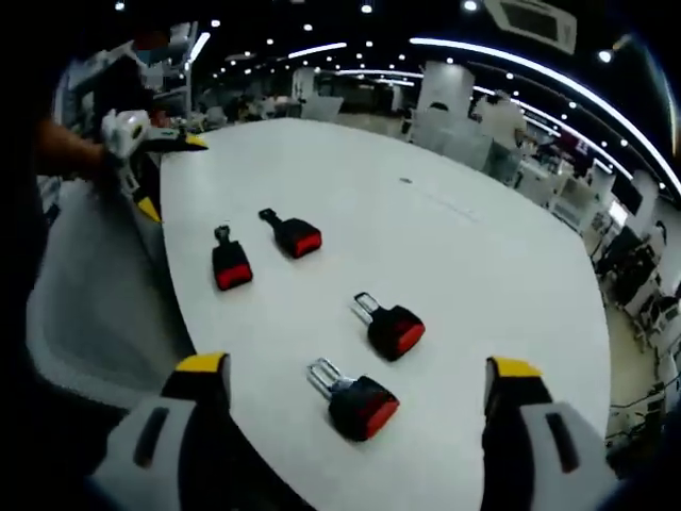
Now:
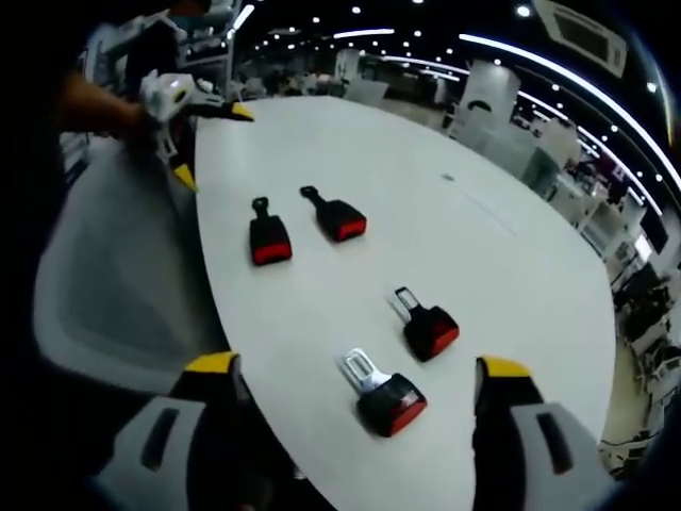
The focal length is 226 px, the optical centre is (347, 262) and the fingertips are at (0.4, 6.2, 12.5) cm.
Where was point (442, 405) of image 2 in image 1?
[415, 403]
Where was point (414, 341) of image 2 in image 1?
[379, 342]
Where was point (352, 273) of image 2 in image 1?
[312, 285]
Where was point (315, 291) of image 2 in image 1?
[277, 307]
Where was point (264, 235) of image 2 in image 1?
[226, 261]
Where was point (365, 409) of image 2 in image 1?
[337, 414]
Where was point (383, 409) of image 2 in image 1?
[355, 413]
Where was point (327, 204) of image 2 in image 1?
[283, 224]
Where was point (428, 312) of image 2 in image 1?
[389, 312]
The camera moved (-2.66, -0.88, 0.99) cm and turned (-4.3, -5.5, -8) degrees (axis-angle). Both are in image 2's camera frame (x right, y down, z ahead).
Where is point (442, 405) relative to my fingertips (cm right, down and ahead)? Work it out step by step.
Match in image 1: (415, 403)
Lens distortion: too large to triangulate
Depth ≈ 18.0 cm
Right of the camera ≈ 9.6 cm
Down from the camera ≈ 14.4 cm
From the fingertips = (right, down, depth) - fingertips = (9.6, 14.4, 18.0) - (0.4, 6.2, 12.5) = (9.2, 8.2, 5.5) cm
Between the fingers? no
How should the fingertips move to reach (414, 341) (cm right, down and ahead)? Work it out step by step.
Match in image 1: (379, 342)
Lens distortion: too large to triangulate
Depth ≈ 21.7 cm
Right of the camera ≈ 7.0 cm
Down from the camera ≈ 8.2 cm
From the fingertips = (right, down, depth) - fingertips = (7.0, 8.2, 21.7) - (0.4, 6.2, 12.5) = (6.6, 2.0, 9.2) cm
Between the fingers? no
